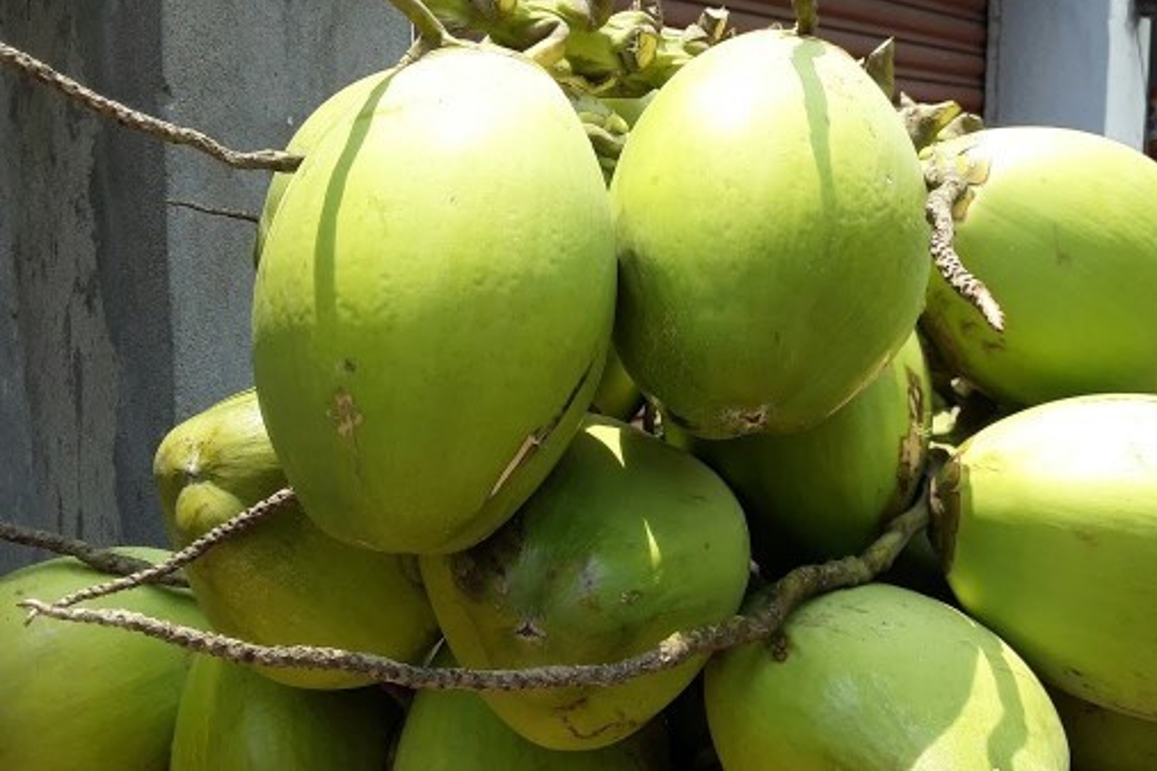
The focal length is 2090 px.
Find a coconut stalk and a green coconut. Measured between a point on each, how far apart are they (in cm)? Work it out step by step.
Coconut stalk: pixel (543, 676), depth ≈ 93.4 cm
Green coconut: pixel (433, 305), depth ≈ 92.4 cm
Gap across the image ≈ 17.2 cm
Depth gap = 93.4 - 92.4 = 1.0 cm
Straight-line distance = √(gap across the image² + depth gap²) = √(17.2² + 1.0²) = 17.2 cm
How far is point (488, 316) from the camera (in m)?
0.93
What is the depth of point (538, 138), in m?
0.95
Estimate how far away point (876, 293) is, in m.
0.97
